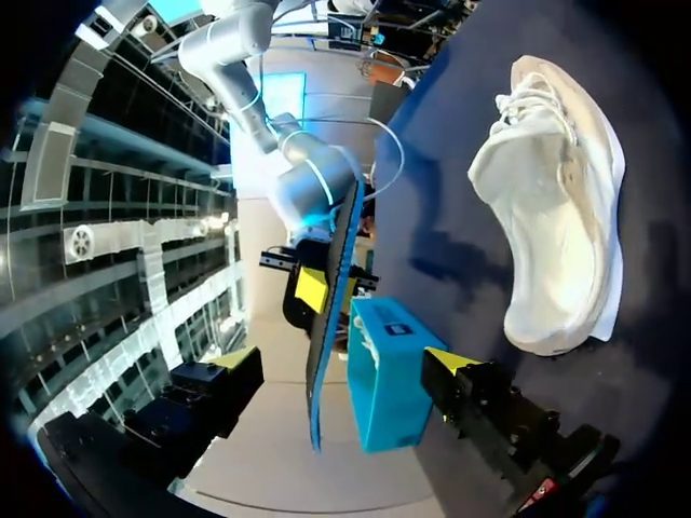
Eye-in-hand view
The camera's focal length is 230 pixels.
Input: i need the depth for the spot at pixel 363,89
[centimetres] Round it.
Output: The spot at pixel 363,89 is at a depth of 168 centimetres.
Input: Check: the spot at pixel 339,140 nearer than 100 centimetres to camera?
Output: no
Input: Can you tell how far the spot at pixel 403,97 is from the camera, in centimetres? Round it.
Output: From the lens, the spot at pixel 403,97 is about 117 centimetres away.
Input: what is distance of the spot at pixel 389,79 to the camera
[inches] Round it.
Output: The distance between the lens and the spot at pixel 389,79 is 51 inches.
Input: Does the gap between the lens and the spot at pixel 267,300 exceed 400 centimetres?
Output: no
